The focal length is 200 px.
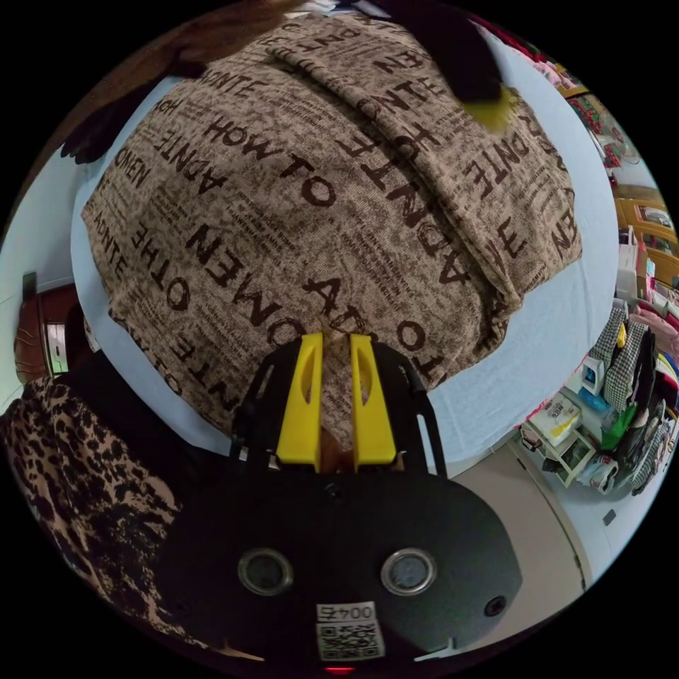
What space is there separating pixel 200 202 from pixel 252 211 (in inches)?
2.47

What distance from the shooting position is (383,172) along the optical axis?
128mm

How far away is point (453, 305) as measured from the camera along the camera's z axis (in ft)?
0.534

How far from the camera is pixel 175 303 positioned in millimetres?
165

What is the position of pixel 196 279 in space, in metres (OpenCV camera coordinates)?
(-0.141, -0.063, 0.158)

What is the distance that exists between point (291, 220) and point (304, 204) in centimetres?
1.7

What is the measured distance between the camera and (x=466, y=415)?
0.214 metres

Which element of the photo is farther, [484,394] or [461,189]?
[484,394]

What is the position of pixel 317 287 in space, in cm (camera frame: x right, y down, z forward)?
(-1.9, -4.7, 16.2)

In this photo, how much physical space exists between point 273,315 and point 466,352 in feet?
0.628

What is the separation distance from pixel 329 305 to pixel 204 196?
0.546 ft

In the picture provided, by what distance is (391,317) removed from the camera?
170mm

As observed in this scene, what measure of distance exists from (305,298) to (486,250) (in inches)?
6.45

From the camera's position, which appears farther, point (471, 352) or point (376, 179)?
point (471, 352)

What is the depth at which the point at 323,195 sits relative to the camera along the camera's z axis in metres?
0.136

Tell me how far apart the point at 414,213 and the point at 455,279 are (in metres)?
0.068

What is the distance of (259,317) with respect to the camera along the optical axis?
171 mm

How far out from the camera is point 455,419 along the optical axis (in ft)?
0.707

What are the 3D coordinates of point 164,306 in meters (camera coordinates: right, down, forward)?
(-0.195, -0.041, 0.165)

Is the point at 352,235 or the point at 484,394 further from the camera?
the point at 484,394

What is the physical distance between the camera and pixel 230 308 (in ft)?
0.552
